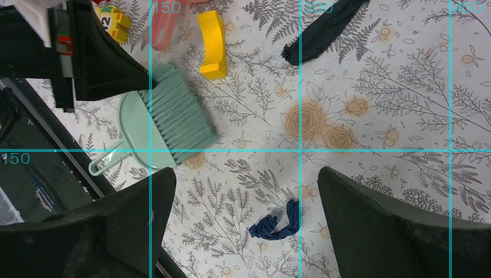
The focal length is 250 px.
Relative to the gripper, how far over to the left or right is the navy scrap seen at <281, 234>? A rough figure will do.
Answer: 4 cm to the right
